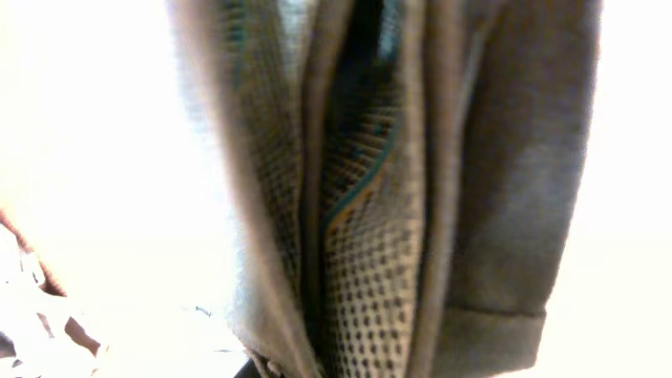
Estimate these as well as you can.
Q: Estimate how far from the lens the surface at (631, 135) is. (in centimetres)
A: 15 centimetres.
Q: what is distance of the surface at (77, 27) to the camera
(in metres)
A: 0.21 metres.
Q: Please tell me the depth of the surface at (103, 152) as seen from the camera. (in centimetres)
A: 24 centimetres.
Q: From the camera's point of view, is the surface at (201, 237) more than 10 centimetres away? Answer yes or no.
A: Yes.
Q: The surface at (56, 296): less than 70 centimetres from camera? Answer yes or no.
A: Yes.
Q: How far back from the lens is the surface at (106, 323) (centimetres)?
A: 32 centimetres.
